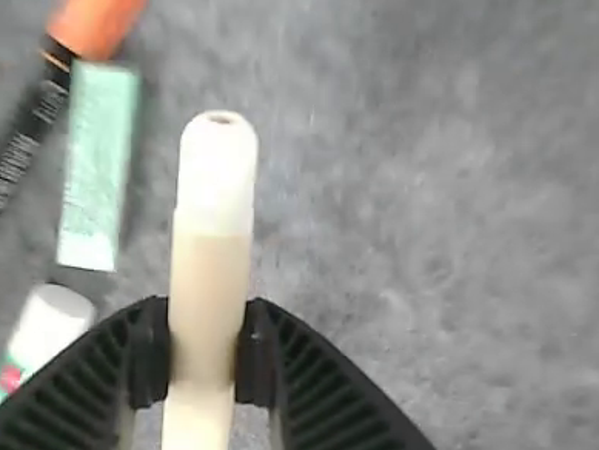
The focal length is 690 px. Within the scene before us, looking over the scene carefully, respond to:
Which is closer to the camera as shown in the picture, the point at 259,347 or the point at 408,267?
the point at 259,347

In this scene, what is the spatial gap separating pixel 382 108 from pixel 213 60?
0.05 meters

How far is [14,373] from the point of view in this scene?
0.22m

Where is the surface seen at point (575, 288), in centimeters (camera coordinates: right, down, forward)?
(8.6, 2.0, 22.5)

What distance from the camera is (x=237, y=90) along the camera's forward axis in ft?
0.68

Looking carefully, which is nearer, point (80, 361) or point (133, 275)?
point (80, 361)

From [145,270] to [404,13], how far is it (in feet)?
0.37

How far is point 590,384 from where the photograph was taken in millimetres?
232

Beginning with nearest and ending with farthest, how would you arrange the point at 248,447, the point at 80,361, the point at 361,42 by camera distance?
the point at 80,361
the point at 361,42
the point at 248,447

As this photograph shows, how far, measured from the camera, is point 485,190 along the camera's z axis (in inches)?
8.53

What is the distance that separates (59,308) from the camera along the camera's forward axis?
21.4 cm

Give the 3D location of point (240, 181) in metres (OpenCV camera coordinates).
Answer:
(-0.010, -0.007, 0.116)

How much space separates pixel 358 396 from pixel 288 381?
0.01 meters

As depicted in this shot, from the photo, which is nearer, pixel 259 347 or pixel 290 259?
pixel 259 347

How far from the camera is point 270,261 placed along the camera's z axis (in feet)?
0.72

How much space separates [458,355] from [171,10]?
0.461 feet

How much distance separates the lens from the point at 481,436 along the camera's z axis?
0.773 ft

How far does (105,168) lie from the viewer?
7.79 inches

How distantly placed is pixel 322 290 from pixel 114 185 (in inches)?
2.89

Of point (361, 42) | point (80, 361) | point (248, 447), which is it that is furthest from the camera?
point (248, 447)

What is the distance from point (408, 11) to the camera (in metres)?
0.20

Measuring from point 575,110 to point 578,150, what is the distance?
0.01m

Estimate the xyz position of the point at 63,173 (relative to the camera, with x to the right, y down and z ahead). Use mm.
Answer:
(-74, -16, 213)
